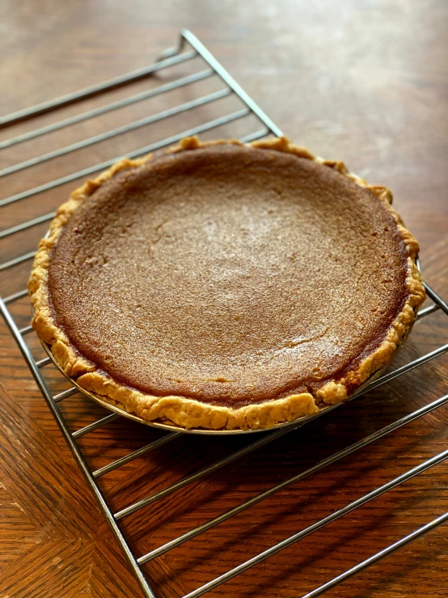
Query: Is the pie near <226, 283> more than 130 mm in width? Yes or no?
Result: yes
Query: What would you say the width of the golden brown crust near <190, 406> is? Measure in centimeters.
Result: I'd say 22.1 cm.
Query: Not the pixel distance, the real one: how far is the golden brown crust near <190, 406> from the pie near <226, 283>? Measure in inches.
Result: approx 4.1 in
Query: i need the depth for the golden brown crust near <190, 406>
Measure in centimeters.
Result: 60.5 cm or so.
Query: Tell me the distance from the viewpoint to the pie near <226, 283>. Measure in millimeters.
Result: It's 677 mm away.
